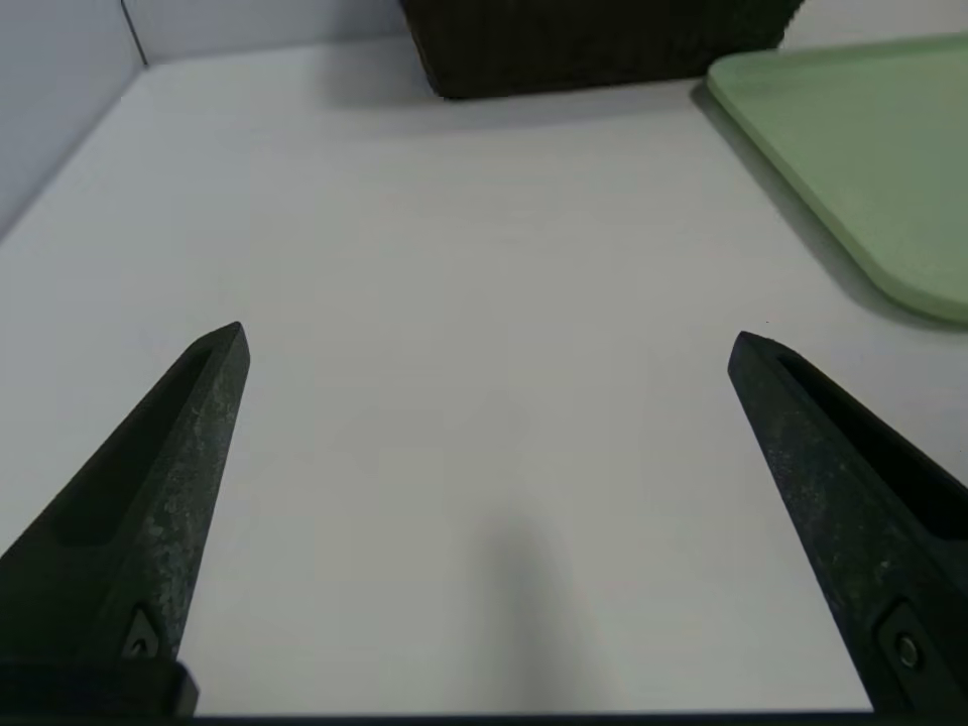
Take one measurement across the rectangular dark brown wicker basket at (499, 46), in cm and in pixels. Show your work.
True size ≈ 22.6 cm
Edge pixels: (418, 49), (764, 49)
Apparent size = 764 - 418 = 346 px
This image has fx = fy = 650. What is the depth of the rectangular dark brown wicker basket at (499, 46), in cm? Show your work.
Distance = focal length × true size / apparent size = 650 × 22.6 / 346 = 42.5 cm
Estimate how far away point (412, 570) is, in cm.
19.9
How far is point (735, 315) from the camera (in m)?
0.266
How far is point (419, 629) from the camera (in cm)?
18.6
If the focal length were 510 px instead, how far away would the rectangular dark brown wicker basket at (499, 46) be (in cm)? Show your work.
Distance = focal length × true size / apparent size = 510 × 22.6 / 346 = 33.3 cm
